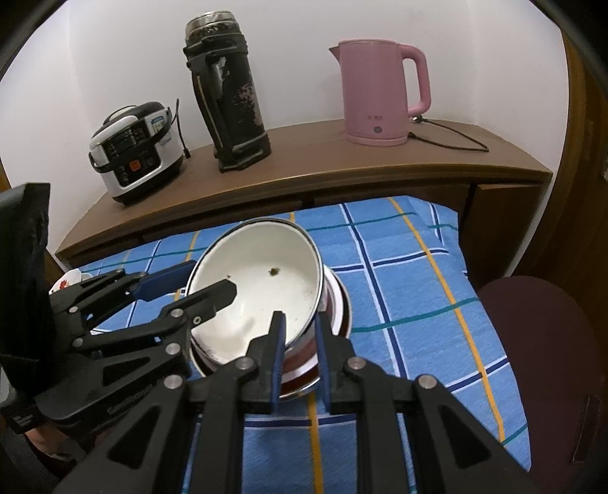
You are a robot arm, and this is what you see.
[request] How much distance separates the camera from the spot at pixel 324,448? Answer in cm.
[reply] About 14 cm
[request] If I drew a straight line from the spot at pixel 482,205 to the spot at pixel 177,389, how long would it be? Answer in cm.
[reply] About 57 cm
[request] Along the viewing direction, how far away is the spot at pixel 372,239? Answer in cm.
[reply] About 29 cm
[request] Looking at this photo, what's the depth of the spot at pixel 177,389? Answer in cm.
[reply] About 6 cm
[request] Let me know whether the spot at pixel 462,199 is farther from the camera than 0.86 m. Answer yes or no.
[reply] No
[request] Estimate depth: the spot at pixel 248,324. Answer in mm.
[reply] About 181 mm
